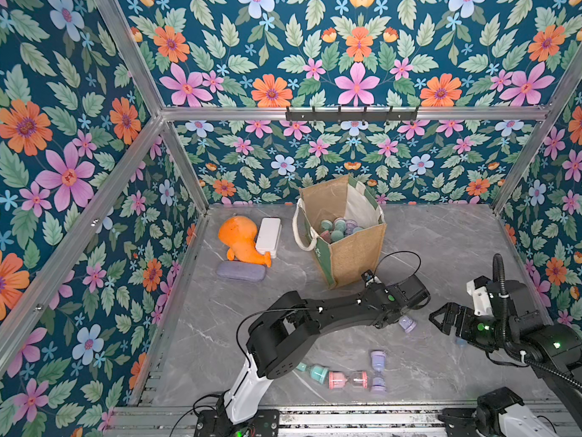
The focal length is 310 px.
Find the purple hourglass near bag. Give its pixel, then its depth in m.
(351, 223), 1.069 m
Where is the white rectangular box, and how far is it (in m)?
(269, 232), 1.089 m
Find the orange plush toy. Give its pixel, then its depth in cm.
(238, 233), 104.1 cm
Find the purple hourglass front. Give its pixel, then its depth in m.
(378, 357), 0.840 m
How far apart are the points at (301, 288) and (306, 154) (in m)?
0.464
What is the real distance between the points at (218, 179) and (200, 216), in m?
0.202
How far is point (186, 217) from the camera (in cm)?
116.3
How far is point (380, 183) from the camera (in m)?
1.179
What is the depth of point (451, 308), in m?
0.646
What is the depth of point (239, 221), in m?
1.066
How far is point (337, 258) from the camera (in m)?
0.889
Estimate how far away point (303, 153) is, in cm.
108.4
